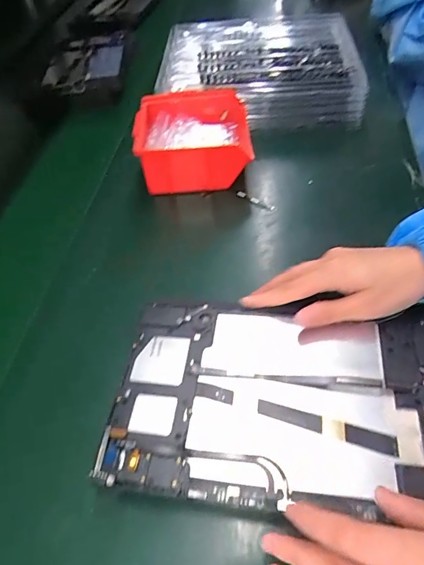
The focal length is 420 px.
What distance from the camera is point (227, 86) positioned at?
54.4cm

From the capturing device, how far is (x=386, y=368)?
1.031ft

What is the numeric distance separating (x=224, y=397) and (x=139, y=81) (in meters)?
0.584

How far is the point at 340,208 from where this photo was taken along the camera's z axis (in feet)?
1.597

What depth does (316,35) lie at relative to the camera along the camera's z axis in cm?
63.1

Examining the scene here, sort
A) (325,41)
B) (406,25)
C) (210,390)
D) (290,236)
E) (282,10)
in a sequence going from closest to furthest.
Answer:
1. (210,390)
2. (290,236)
3. (325,41)
4. (406,25)
5. (282,10)

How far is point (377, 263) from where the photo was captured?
0.328 meters

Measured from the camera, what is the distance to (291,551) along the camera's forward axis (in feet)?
0.783

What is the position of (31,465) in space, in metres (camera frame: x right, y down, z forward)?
(-0.141, 0.143, 0.328)

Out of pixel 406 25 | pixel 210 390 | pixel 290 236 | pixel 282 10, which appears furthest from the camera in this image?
pixel 282 10

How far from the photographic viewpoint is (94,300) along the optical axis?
423 millimetres

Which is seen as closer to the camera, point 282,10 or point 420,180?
point 420,180

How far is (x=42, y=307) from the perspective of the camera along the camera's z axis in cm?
41.1

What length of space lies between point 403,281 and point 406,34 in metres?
0.558

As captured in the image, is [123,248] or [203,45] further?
[203,45]

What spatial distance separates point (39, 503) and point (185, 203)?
340 millimetres

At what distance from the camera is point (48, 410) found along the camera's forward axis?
1.159 ft

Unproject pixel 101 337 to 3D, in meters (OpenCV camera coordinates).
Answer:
(-0.104, 0.052, 0.396)

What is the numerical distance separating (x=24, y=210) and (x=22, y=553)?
1.521ft

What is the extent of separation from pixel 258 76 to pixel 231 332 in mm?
368

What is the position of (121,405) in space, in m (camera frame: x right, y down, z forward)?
(-0.069, 0.093, 0.318)

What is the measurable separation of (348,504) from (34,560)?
0.706ft

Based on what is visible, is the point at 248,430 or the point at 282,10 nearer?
the point at 248,430
